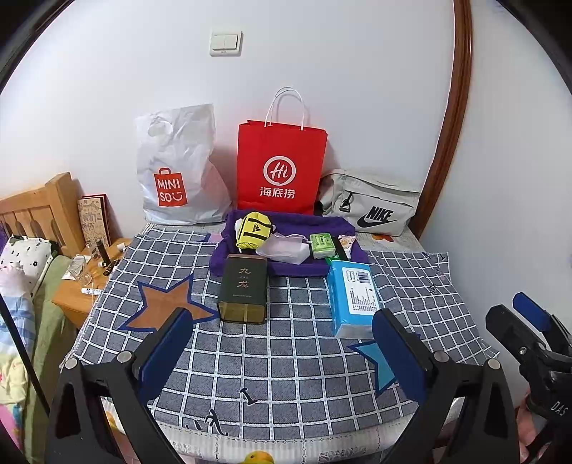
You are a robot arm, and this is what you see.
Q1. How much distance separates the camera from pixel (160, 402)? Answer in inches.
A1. 9.0

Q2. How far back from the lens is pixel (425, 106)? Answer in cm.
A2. 53.6

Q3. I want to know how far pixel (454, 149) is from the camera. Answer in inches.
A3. 22.7

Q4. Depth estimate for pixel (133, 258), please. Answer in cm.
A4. 44.5

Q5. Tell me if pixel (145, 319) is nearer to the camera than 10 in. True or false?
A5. False.

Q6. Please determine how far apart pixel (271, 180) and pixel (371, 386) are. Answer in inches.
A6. 21.0

